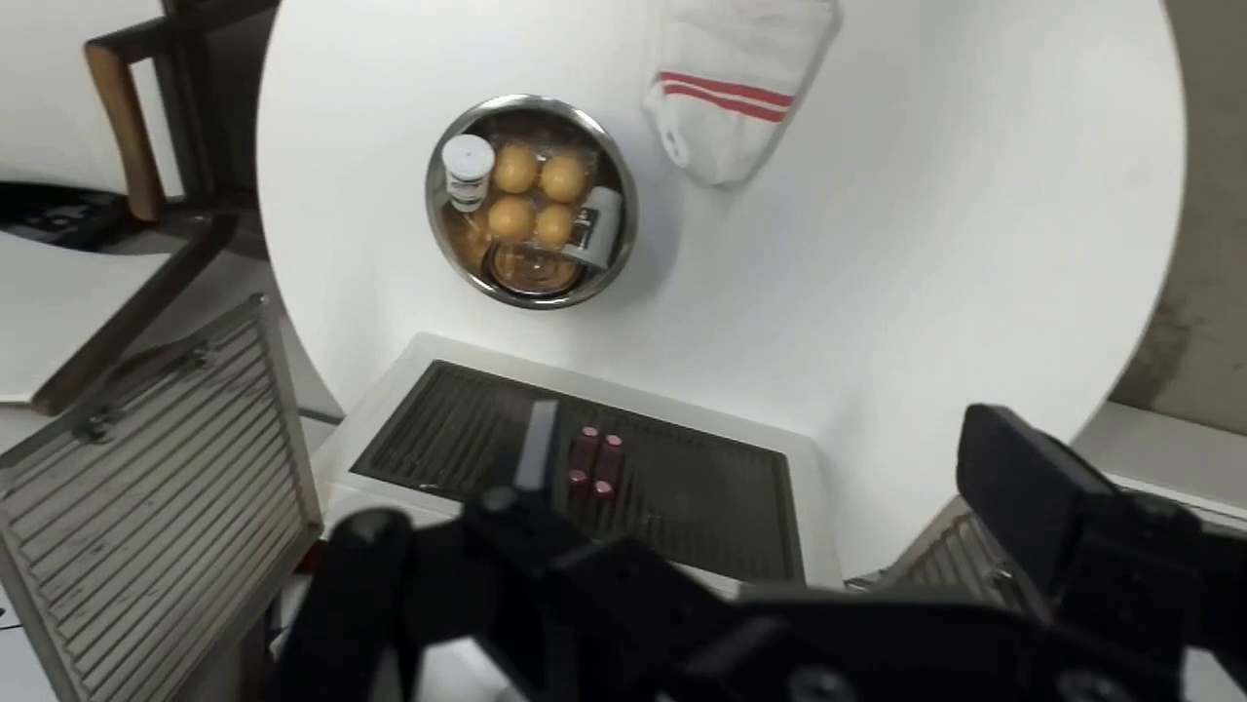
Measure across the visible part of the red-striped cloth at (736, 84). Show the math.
Actual span ~ 13.2 cm
Opposite edges: (657, 67), (803, 100)
Span in the image = sqrt((803 - 657)**2 + (100 - 67)**2) = 150 px
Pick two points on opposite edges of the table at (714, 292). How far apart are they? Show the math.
Actual span ~ 90.0 cm
Opposite edges: (282, 292), (1158, 292)
Span in the image = 1158 - 282 = 876 px
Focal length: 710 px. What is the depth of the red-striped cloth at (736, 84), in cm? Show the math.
Depth = focal length * actual span / span in the image = 710 * 13.2 / 150 = 62.5 cm
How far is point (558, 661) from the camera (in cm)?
9.9
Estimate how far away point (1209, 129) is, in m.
1.23
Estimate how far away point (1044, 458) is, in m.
0.13
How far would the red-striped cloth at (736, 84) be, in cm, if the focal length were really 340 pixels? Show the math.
Depth = focal length * actual span / span in the image = 340 * 13.2 / 150 = 29.9 cm
